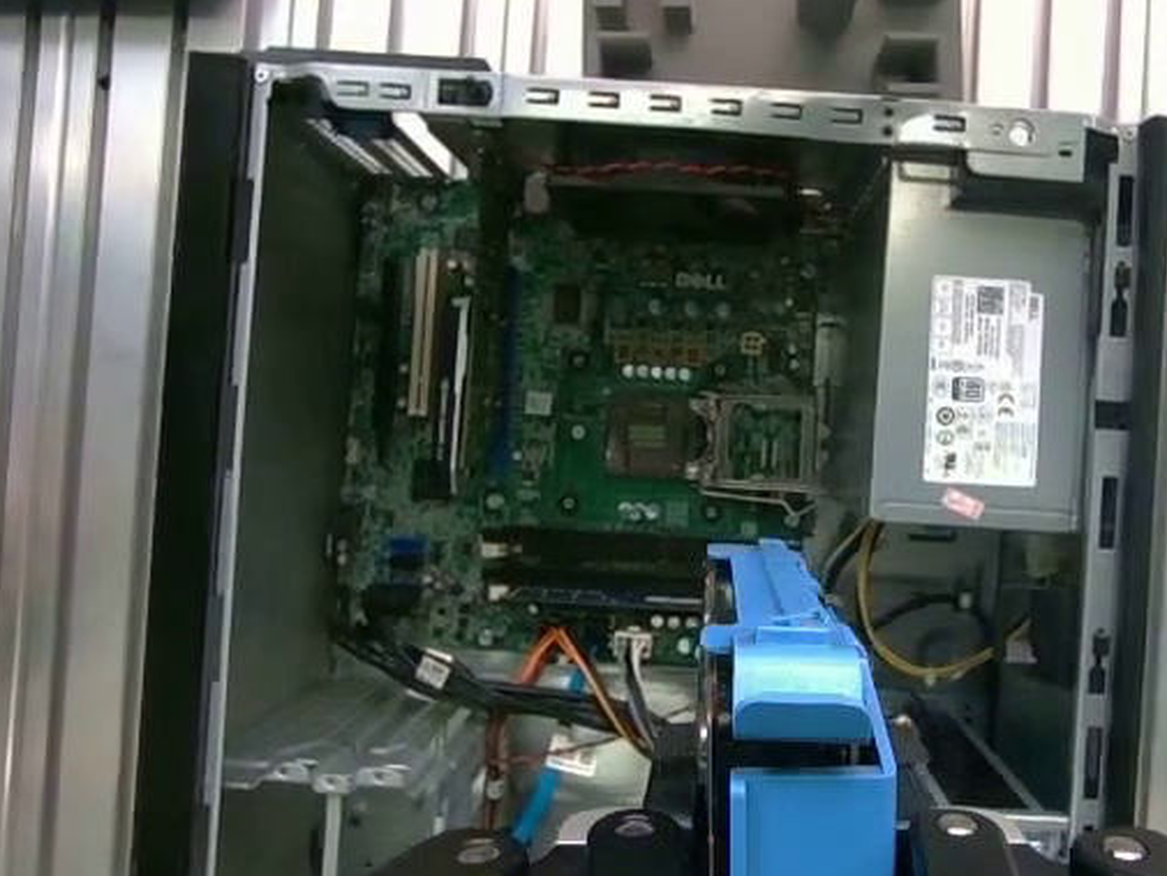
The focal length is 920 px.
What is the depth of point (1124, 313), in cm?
33.6
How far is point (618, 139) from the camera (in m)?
0.337
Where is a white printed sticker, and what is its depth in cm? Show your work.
Position in the image: (985, 317)
Edges: (979, 483), (988, 280)
Size in pixels = √((988 − 979)² + (483 − 280)²) = 203 px
Actual size ≈ 7.7 cm
Distance = focal length × actual size / size in pixels = 920 × 7.7 / 203 = 34.9 cm
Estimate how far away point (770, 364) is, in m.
0.483
